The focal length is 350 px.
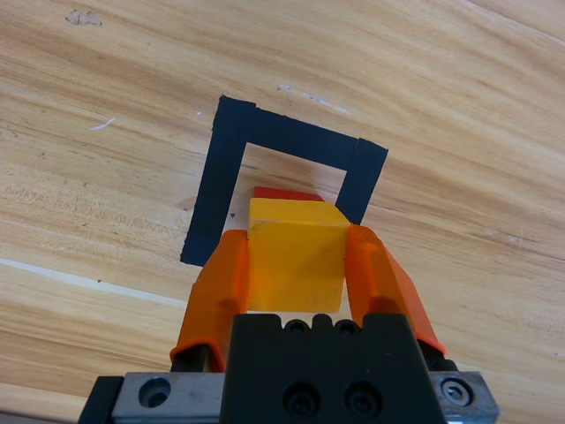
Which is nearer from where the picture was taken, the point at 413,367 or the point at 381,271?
the point at 413,367

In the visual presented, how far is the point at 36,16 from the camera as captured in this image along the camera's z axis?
0.17 meters

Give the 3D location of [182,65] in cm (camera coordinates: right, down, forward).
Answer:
(-5.4, -8.3, 18.6)

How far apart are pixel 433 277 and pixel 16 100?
272 mm

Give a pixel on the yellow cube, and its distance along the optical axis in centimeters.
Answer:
[295, 255], 13.9 centimeters

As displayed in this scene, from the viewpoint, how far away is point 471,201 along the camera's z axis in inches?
8.69

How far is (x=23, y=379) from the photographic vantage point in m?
0.23

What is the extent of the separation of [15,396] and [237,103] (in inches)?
9.75

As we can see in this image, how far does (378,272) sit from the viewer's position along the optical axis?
0.11 metres

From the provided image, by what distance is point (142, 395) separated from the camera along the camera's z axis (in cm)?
7.7

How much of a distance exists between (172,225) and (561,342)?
0.29 metres

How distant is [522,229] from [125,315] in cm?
26.9

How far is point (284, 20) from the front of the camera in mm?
183

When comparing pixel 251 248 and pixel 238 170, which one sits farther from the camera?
pixel 238 170

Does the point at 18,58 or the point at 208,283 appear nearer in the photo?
the point at 208,283

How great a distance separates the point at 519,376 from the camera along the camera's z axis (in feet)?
0.87

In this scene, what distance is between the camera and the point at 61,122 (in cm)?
18.9

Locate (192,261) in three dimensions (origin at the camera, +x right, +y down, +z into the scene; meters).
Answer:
(-0.057, 0.026, 0.218)
